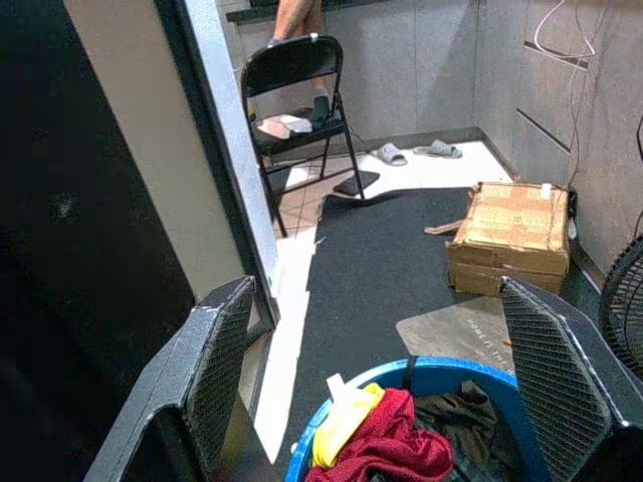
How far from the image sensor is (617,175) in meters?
1.043

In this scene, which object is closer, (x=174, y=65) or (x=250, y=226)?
(x=174, y=65)

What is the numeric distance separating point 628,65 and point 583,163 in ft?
0.996

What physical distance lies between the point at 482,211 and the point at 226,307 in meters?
1.285

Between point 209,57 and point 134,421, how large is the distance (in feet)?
3.298

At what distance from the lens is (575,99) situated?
1208mm

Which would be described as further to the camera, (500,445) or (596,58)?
(596,58)

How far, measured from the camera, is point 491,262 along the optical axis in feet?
3.794

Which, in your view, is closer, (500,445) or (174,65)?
(500,445)

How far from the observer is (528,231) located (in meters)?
1.156

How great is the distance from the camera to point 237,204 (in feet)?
3.405

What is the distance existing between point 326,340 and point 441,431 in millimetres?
715

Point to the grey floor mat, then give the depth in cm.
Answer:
[458, 332], 114.6 cm

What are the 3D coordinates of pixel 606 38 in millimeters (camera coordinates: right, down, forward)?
(700, -507, 1033)

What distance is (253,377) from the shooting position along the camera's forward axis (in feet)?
3.690

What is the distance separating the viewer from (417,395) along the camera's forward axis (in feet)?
1.628

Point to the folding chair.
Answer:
[301, 94]

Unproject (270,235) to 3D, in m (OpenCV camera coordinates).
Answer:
(-0.174, -0.018, 1.310)

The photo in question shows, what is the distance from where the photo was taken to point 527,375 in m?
0.094
